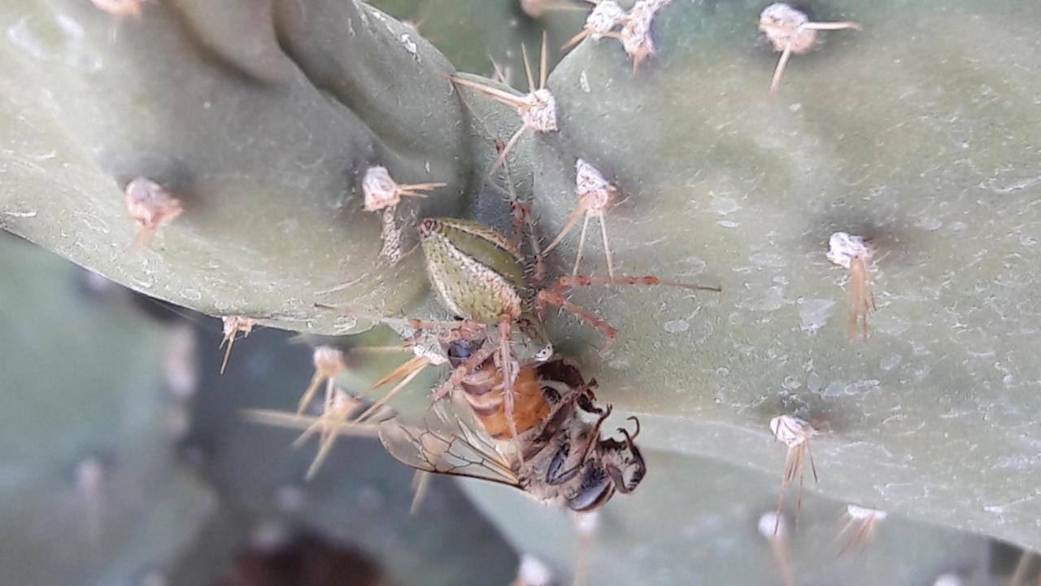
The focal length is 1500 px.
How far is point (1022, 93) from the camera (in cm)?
6.9
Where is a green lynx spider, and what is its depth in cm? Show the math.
Pixel: (498, 299)
Opposite edges: (430, 277), (717, 289)
Size in the image = sqrt((717 - 430)**2 + (289 - 277)**2) = 287 px
Real size ~ 1.5 cm
Depth = focal length * real size / size in the image = 1500 * 1.5 / 287 = 7.8 cm
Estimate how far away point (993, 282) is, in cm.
7.6
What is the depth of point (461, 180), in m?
0.08
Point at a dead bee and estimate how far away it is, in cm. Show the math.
Pixel: (540, 437)
Opposite edges: (384, 422), (642, 458)
Size in the image = sqrt((642 - 384)**2 + (458 - 422)**2) = 260 px
Real size ~ 1.6 cm
Depth = focal length * real size / size in the image = 1500 * 1.6 / 260 = 9.2 cm
